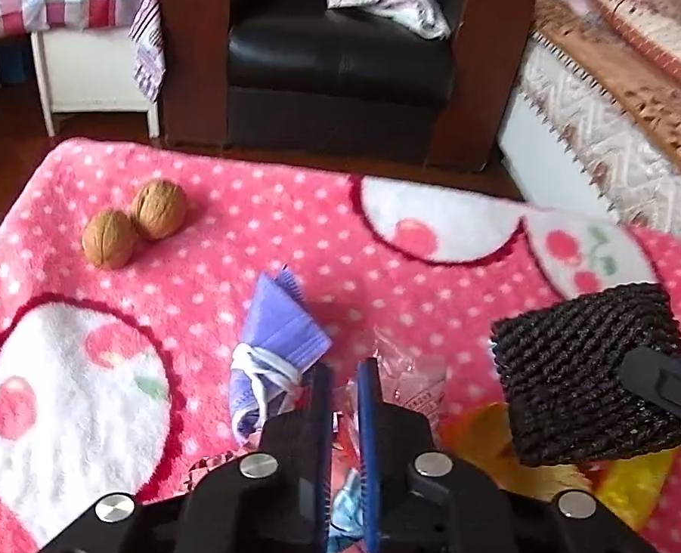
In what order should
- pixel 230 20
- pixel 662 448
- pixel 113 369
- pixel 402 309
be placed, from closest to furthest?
1. pixel 662 448
2. pixel 113 369
3. pixel 402 309
4. pixel 230 20

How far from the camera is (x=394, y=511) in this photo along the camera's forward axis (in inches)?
2.87

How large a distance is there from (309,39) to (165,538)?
110.2cm

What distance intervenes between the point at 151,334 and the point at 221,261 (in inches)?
2.41

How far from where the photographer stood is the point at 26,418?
0.575ft

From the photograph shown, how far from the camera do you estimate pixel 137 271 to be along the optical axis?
0.814ft

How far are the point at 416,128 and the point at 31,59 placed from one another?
148.9 cm

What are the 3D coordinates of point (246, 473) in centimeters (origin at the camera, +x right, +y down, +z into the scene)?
(-1.7, 3.5, 7.7)

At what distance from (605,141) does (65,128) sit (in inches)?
56.71

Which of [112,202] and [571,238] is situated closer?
[112,202]

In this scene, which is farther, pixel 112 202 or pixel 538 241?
pixel 538 241

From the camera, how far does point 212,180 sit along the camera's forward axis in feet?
0.97

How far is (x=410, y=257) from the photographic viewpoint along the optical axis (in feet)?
0.93

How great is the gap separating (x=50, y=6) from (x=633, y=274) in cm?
130.3

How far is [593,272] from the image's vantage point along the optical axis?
0.972 feet

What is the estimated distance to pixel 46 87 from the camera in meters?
1.06

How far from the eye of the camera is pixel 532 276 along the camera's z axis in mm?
288

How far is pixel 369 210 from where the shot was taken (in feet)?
0.99

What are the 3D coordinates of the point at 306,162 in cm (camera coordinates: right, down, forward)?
(-9.0, -30.0, 119.8)

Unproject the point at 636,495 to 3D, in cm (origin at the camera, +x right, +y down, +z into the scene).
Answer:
(13.2, 10.0, 16.1)

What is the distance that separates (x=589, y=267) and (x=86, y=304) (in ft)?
1.06

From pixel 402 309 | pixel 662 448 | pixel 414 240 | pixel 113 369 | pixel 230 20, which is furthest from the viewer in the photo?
pixel 230 20

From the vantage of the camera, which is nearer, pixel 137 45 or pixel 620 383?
pixel 620 383
